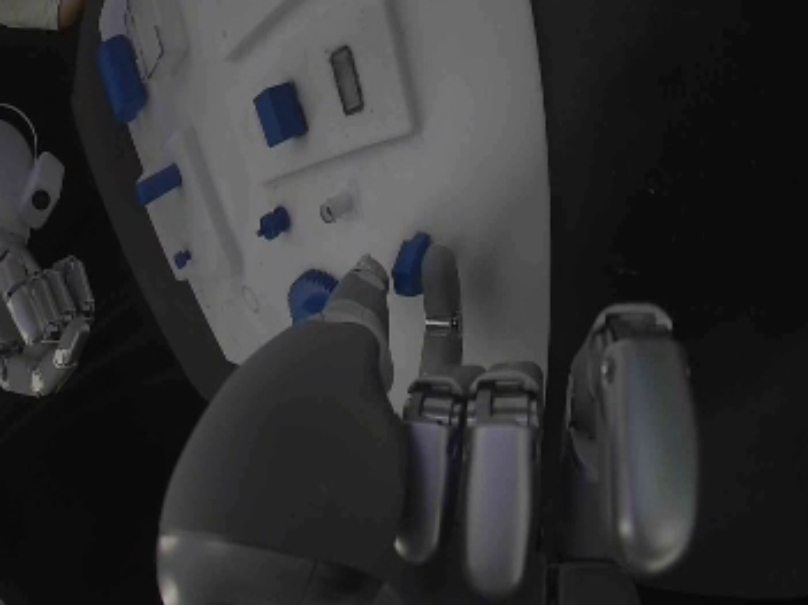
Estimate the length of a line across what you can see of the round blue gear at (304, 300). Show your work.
Physical size ≈ 3.7 cm
Opposite edges: (292, 319), (324, 271)
Size in the image = √((324 − 292)² + (319 − 271)²) = 58 px
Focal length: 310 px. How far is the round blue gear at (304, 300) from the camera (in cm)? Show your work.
Depth = focal length × physical size ÷ size in the image = 310 × 3.7 ÷ 58 = 19.8 cm
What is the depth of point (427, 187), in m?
0.135
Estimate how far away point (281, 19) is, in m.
0.122
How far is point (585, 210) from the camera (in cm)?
10.6
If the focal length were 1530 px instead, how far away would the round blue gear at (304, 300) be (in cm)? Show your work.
Depth = focal length × physical size ÷ size in the image = 1530 × 3.7 ÷ 58 = 97.6 cm
